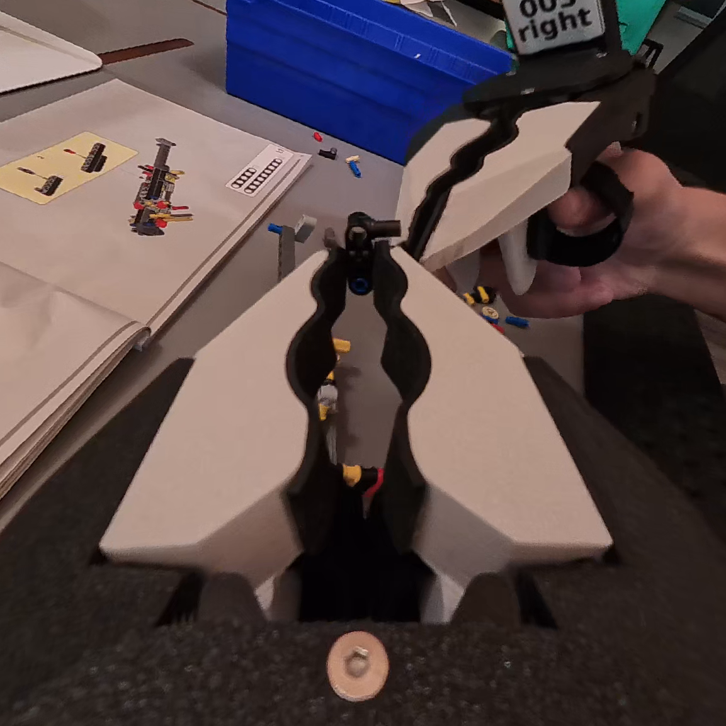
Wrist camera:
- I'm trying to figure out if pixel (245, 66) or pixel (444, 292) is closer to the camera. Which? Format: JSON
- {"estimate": "pixel (444, 292)"}
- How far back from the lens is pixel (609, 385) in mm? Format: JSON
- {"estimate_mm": 333}
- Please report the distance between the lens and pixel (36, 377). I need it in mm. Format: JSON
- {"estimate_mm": 219}
